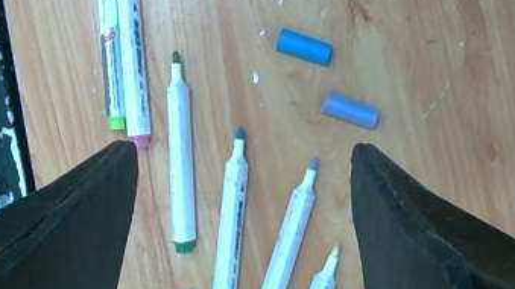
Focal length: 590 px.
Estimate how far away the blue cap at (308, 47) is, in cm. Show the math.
True size ≈ 3.1 cm
Endpoints: (278, 38), (330, 55)
Size in pixels = √((330 − 278)² + (55 − 38)²) = 55 px
Depth = focal length × true size / size in pixels = 590 × 3.1 / 55 = 33.3 cm
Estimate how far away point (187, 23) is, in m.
0.345
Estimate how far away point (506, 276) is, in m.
0.069
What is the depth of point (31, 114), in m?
0.343
